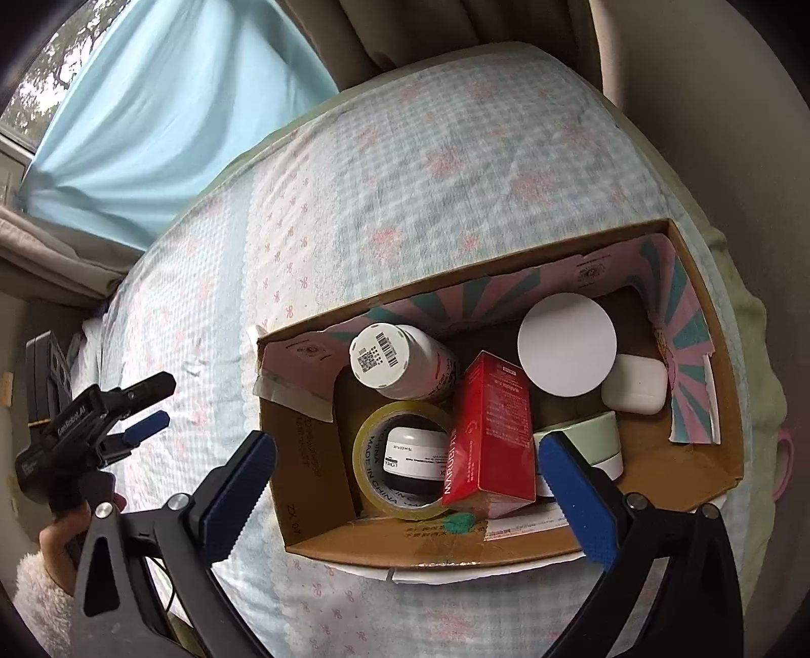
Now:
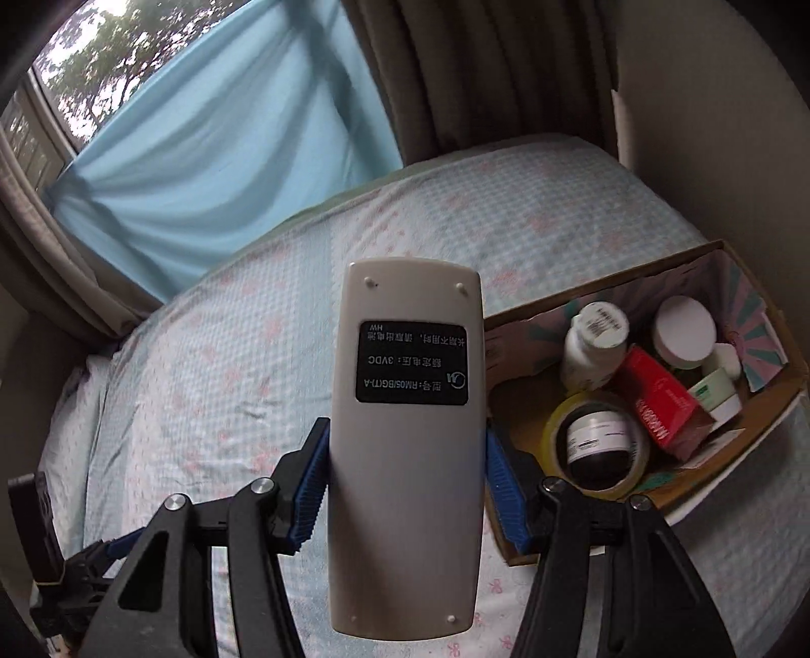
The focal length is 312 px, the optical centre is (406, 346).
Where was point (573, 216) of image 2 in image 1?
[488, 152]
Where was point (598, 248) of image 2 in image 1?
[506, 195]
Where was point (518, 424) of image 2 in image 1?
[358, 410]
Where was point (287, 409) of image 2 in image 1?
[212, 369]
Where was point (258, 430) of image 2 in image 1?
[196, 387]
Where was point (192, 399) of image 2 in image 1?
[156, 357]
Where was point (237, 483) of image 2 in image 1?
[186, 433]
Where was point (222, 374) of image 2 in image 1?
[173, 334]
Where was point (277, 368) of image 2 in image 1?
[205, 330]
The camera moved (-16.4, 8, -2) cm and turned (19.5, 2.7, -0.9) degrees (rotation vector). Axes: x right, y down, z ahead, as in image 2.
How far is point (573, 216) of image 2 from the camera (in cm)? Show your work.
In image 1: (488, 152)
Lens distortion: too large to triangulate
Estimated depth: about 37.9 cm
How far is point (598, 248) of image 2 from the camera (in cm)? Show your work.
In image 1: (506, 195)
Lens distortion: too large to triangulate
Estimated depth: about 33.9 cm
